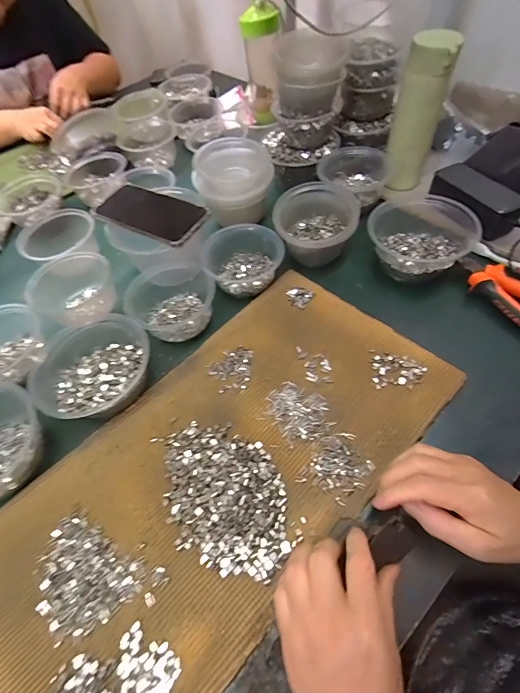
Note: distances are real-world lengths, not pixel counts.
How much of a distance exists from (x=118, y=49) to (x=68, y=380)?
1.589 meters

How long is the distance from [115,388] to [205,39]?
3.640 feet

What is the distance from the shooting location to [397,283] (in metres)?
0.498

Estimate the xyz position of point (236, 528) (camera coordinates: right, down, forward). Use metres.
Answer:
(-0.022, 0.168, 0.323)

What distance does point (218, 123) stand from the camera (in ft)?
2.396

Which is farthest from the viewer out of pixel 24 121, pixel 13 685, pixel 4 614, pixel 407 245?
pixel 24 121

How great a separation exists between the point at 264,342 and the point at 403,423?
187 millimetres

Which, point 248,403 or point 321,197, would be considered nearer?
point 248,403

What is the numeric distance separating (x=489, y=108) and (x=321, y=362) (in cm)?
53.4

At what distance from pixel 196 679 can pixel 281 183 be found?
0.652 meters

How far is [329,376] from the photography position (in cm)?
40.9

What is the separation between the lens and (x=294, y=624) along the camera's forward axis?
0.248 meters

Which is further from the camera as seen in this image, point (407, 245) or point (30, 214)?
point (30, 214)

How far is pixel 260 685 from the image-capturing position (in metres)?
0.271

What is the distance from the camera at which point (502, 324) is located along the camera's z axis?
1.420 feet

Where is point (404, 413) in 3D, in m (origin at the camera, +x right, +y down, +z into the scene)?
(0.156, 0.072, 0.376)

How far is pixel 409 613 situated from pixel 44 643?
307 mm

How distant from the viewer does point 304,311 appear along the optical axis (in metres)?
0.468

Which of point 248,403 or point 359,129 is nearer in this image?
point 248,403

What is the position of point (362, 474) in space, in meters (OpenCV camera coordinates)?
(0.101, 0.126, 0.345)

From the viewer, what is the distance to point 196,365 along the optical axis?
1.446 ft

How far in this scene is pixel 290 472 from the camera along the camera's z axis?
35.5 centimetres

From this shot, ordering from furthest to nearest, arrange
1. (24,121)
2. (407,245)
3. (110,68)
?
(110,68), (24,121), (407,245)
